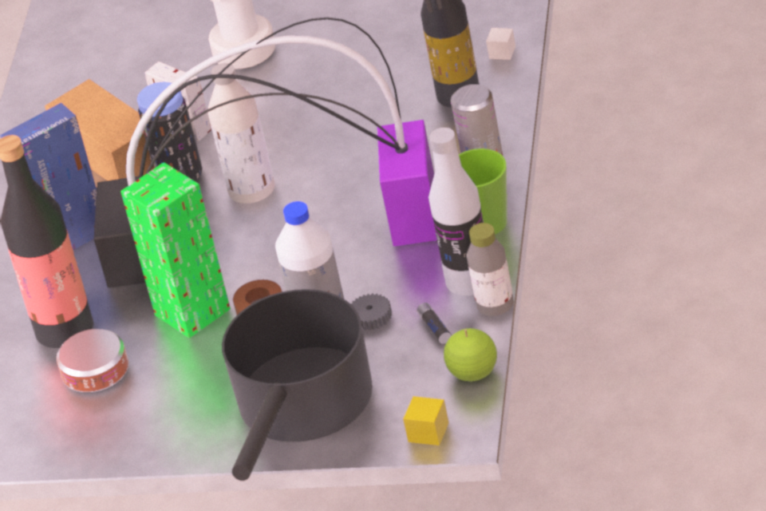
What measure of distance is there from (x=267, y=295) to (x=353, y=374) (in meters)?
0.27

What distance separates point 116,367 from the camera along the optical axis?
4016mm

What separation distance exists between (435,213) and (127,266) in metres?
0.43

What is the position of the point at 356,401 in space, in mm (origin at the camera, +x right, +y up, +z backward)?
(-32, -174, -3901)

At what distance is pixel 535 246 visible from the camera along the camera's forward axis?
16.867 feet

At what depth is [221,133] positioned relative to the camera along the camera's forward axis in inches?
164.95

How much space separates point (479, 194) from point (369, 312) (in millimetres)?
204

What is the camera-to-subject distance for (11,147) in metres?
3.93

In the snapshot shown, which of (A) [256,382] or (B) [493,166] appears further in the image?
(B) [493,166]

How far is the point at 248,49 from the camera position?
4.04m

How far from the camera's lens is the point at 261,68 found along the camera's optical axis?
176.30 inches

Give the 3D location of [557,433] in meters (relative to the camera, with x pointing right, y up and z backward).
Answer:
(0.256, -0.261, -4.813)

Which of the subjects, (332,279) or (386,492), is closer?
(332,279)

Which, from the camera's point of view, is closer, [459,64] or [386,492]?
[459,64]

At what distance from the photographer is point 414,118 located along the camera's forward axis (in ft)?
14.23

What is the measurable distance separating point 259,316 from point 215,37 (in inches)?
25.42

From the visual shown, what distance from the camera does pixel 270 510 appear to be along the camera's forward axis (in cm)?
478.7
